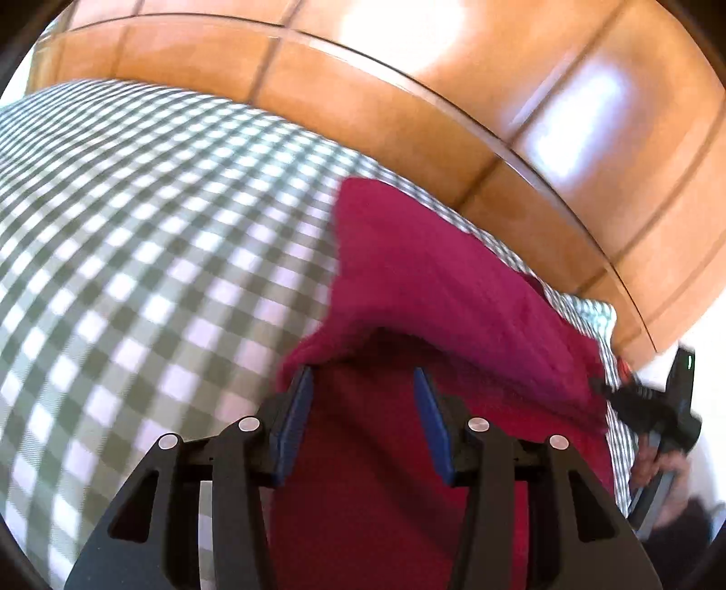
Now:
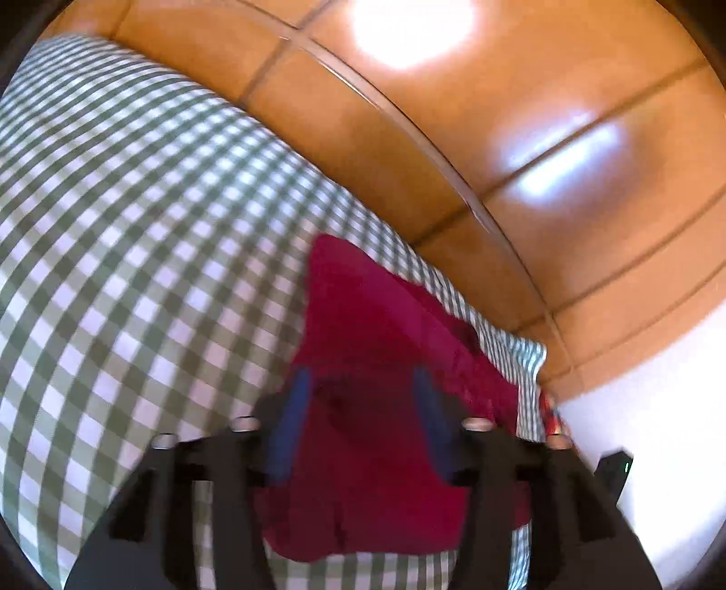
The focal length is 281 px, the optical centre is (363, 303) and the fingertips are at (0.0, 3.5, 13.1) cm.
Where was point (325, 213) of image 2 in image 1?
[350, 173]
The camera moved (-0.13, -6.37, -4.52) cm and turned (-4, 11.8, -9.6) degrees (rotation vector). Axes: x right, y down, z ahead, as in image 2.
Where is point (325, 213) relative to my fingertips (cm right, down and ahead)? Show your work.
Match in image 1: (350, 173)
Lens distortion: too large to triangulate
Depth by eye: about 32.0 cm
Right of the camera: about -4.5 cm
Down from the camera: about -10.8 cm
Offset = (right, down, depth) - fingertips = (-4.5, -10.8, 32.0) - (0.0, 3.5, 13.1) = (-4.5, -14.3, 18.9) cm
If I closed now, would that point be between the fingertips? no
